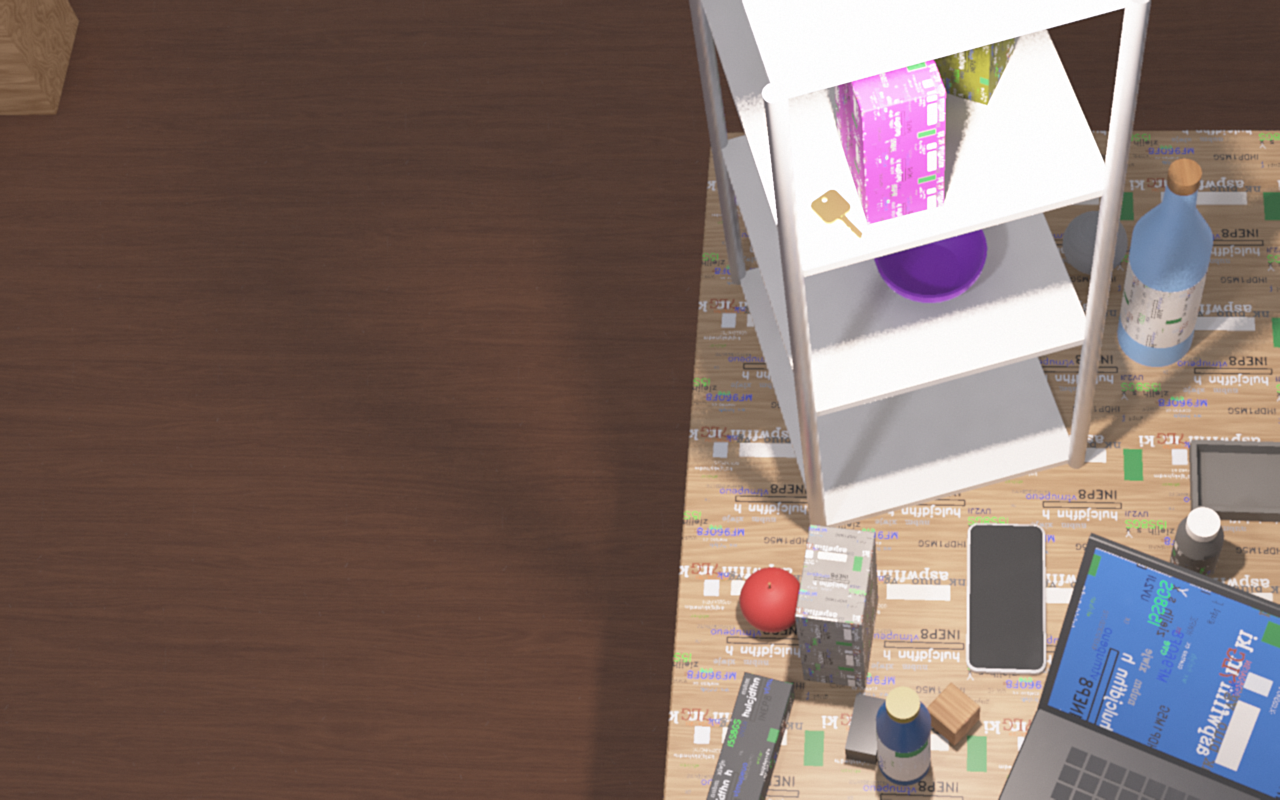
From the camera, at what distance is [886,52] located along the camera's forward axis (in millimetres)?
1553

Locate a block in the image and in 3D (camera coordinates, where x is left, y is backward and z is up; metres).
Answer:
(863, 730), at (-0.212, -2.067, -0.313)

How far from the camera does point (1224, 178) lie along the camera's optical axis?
234.2 cm

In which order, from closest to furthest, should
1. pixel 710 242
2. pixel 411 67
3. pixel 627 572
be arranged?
1. pixel 710 242
2. pixel 627 572
3. pixel 411 67

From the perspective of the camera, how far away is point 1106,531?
85.28 inches

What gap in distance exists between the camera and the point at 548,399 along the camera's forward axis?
3.291 metres

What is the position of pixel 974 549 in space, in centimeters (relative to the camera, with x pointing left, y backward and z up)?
(-33.2, -216.4, -14.8)

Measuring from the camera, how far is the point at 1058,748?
6.743ft

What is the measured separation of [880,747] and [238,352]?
1669 millimetres

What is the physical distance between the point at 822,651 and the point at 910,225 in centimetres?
47.3

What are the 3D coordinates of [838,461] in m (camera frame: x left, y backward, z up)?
(-0.202, -2.225, -0.063)

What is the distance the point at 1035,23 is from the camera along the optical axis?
5.092ft

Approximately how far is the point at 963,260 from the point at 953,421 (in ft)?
0.839

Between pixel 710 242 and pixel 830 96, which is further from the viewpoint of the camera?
pixel 710 242

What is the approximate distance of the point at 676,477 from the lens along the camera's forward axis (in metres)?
3.205

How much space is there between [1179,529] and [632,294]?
4.632ft

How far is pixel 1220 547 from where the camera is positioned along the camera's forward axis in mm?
2074
